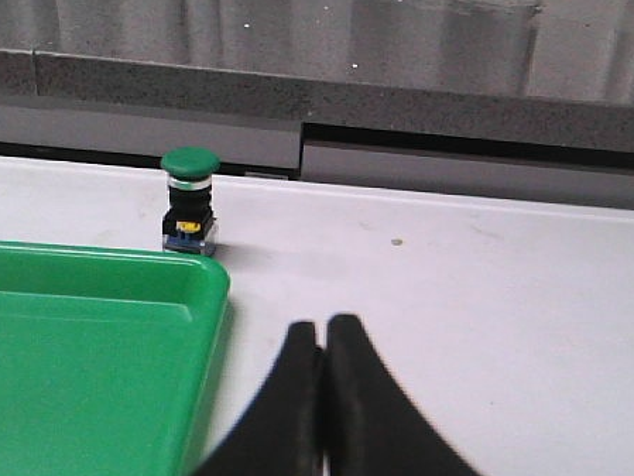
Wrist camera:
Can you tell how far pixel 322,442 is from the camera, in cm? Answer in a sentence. Along the camera's viewing axis, pixel 322,442 is 9.1 cm out.
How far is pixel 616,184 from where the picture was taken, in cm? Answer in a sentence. From the viewpoint of this photo, pixel 616,184 is 61.3 cm away.
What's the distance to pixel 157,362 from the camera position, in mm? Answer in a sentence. The distance from the camera to pixel 157,362 is 408 mm.
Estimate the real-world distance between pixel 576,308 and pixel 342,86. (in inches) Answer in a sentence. Taking depth into account, pixel 576,308 and pixel 342,86 are 10.0 in apart.
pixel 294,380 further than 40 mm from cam Yep.
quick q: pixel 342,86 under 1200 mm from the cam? Yep.
